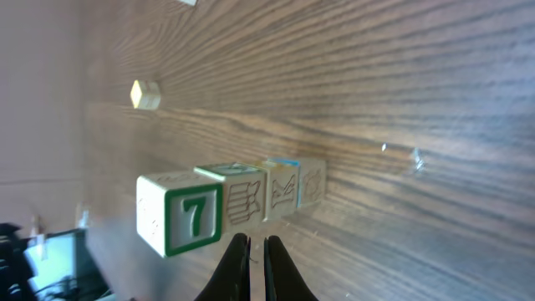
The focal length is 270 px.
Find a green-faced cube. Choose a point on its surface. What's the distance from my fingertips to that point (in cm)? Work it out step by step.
Where the fingertips would meet: pixel (264, 249), depth ~ 9.5 cm
Green-faced cube: pixel (179, 196), depth ~ 11.4 cm
Ahead = object depth - fingertip depth = 11.4 - 9.5 = 1.9 cm
Right of the fingertips ~ -3.6 cm
Down from the fingertips ~ -1.5 cm
Total distance = sqrt(ahead**2 + right**2 + down**2) = sqrt(1.9**2 + (-3.6)**2 + (-1.5)**2) = 4.3 cm
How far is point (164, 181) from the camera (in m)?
0.123
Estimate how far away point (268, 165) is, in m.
0.164
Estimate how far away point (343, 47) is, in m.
0.181
